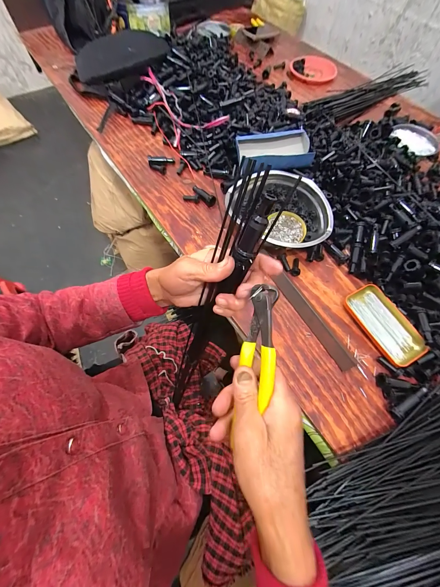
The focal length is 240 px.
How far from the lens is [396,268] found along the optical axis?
1.522ft

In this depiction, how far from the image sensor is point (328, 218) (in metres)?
0.477

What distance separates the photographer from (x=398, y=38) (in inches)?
59.10

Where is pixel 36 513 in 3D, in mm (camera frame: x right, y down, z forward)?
(-115, 138, 149)

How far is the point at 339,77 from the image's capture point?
85.2 centimetres

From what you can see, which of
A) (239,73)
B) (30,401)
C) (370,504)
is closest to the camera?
(30,401)

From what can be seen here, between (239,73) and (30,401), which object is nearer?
(30,401)

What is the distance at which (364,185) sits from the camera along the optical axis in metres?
0.516

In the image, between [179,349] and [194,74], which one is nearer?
[179,349]

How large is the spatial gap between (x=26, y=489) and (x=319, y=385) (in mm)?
381

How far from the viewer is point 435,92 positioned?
1.396 meters

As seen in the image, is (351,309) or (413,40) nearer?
(351,309)

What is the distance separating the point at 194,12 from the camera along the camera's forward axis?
1067 millimetres

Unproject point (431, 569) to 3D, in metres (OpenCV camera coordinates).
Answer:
(0.257, 0.336, 0.289)

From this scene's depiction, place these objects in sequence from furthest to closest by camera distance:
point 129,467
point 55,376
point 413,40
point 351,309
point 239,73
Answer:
point 413,40 > point 239,73 > point 351,309 > point 129,467 > point 55,376

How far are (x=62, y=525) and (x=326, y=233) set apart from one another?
517 millimetres

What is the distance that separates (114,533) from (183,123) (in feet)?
2.613

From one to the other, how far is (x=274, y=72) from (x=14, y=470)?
1.197 metres

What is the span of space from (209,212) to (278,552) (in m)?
0.535

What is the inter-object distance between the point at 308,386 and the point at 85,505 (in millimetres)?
330

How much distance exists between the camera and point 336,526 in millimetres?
323

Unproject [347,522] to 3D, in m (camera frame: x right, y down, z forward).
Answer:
(0.174, 0.312, 0.324)

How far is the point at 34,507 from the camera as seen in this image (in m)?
0.150
